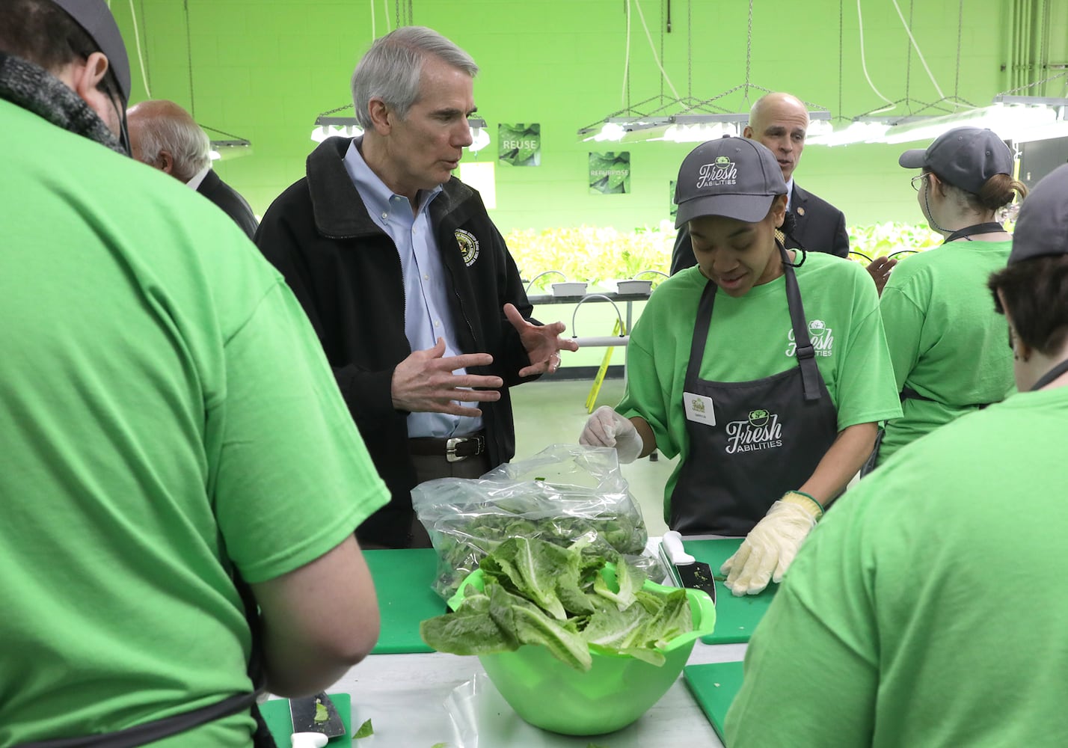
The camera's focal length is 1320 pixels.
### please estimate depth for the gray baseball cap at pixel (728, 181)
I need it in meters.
Approx. 2.036 m

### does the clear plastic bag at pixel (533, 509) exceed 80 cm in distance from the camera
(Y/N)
Y

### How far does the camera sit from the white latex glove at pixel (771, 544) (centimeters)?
Approx. 189.6 cm

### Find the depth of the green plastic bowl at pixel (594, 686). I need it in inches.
Approx. 59.1 in

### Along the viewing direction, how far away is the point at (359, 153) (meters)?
Approx. 2.369 m

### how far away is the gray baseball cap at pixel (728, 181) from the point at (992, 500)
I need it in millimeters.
Approx. 1001 mm

